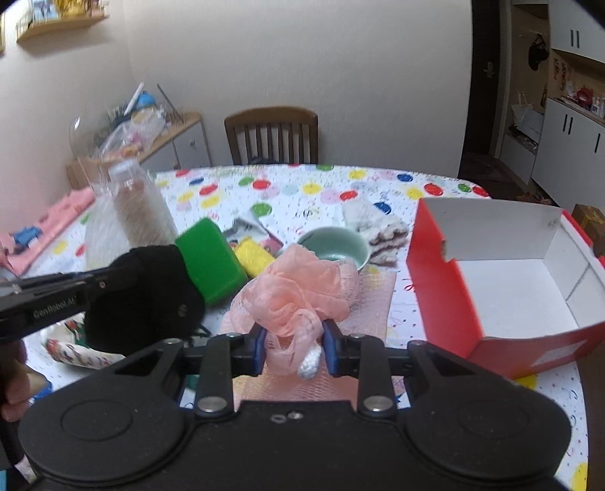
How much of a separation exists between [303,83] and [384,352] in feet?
4.114

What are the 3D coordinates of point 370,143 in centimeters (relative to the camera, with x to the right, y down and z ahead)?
(34.3, -53.2, 120.9)

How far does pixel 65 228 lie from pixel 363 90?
47.96 inches

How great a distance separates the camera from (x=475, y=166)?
7.373 feet

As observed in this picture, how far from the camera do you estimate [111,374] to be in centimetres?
6.1

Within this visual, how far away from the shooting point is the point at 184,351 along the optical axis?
88 mm

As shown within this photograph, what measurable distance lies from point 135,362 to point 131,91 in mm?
1504

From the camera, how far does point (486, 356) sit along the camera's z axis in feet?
0.597

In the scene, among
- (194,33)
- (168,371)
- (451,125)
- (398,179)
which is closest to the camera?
(168,371)

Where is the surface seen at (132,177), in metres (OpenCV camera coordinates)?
(-0.210, -0.103, 0.306)

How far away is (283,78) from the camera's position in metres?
1.051

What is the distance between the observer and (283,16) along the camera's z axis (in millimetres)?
849

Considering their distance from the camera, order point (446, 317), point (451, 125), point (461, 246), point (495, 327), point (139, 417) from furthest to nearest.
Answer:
point (451, 125)
point (461, 246)
point (495, 327)
point (446, 317)
point (139, 417)

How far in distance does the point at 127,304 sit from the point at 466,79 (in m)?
1.425

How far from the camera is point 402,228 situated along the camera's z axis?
40.3 cm

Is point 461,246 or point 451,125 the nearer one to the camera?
point 461,246

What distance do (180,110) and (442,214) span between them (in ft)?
4.324

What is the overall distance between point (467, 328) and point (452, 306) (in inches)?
1.44

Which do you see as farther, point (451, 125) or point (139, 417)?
point (451, 125)

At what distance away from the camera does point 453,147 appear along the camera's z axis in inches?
45.03

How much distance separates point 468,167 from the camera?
7.375ft

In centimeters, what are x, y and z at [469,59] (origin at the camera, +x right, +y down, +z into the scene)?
(76.6, -88.4, 83.9)

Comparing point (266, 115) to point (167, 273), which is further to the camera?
point (266, 115)
